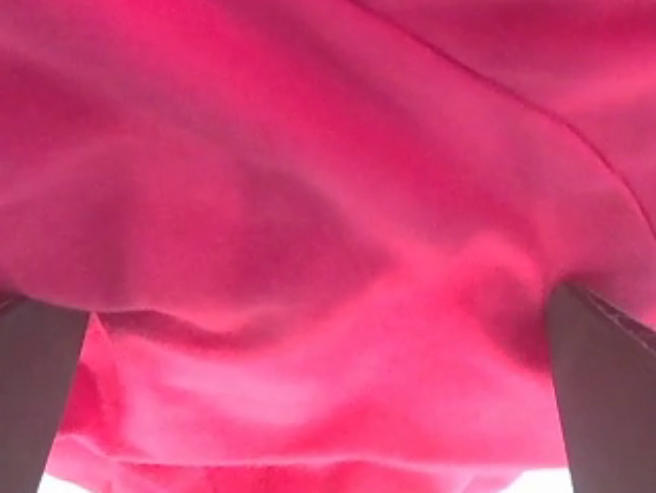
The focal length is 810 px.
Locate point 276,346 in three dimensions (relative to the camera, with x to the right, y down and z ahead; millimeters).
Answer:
(-9, 17, 137)

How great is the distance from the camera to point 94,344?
0.145 m

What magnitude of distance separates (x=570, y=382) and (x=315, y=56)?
6.8 centimetres

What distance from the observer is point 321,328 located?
13.6 cm

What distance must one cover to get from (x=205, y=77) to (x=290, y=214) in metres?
0.026

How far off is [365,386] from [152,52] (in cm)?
7.4

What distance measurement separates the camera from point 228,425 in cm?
15.7

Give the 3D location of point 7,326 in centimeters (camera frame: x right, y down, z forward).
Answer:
(-4.5, 1.1, 11.5)

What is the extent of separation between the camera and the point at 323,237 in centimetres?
13.0

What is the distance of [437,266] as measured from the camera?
0.441ft

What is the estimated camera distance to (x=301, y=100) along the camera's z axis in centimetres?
11.6

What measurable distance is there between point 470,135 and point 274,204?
0.105 ft

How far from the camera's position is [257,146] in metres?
0.119

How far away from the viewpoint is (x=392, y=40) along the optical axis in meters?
0.113

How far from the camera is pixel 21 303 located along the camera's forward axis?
0.122 m

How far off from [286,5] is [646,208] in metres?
0.067

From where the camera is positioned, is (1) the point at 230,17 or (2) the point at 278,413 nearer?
(1) the point at 230,17

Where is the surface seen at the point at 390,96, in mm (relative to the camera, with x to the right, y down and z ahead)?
(9, -22, 117)
